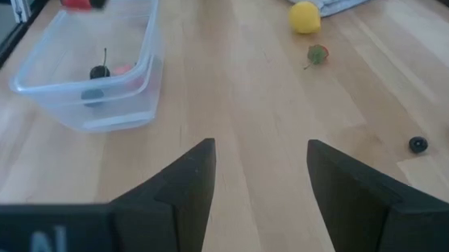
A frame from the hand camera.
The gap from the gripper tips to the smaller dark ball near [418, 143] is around twenty centimetres.
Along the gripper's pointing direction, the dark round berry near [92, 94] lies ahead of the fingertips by twelve centimetres.
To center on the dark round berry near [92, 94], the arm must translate left.
